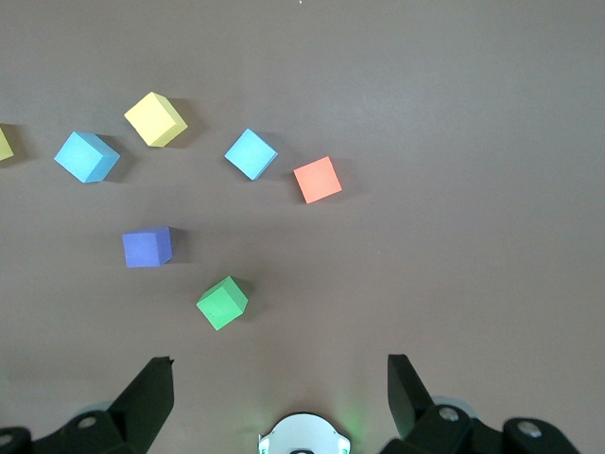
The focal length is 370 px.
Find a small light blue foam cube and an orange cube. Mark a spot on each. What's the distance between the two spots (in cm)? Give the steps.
Small light blue foam cube: pixel (250, 155), depth ~ 59.6 cm
Orange cube: pixel (316, 177), depth ~ 60.4 cm
Difference across the image ~ 11.2 cm
Depth difference = 60.4 - 59.6 = 0.8 cm
Total distance = sqrt(difference across the image**2 + depth difference**2) = sqrt(11.2**2 + 0.8**2) = 11.2 cm
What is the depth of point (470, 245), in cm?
67.6
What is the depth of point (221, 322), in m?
0.652
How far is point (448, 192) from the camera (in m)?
0.659
